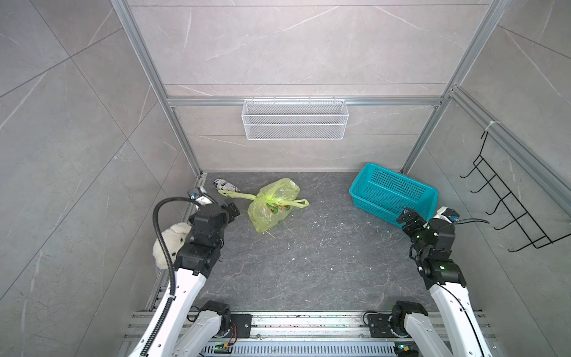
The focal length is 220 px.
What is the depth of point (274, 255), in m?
0.920
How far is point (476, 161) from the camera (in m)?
0.792
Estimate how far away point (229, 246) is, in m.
0.951
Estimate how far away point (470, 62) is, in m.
0.804
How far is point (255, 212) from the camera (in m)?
0.931
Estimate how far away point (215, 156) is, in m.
1.186
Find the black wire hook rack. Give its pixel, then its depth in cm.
(538, 238), 58.7 cm
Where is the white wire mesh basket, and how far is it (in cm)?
(320, 122), 90.1 cm
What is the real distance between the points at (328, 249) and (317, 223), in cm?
13.4
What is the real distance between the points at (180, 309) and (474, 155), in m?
1.053
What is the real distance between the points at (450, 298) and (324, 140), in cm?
82.0
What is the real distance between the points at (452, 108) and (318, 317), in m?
1.002
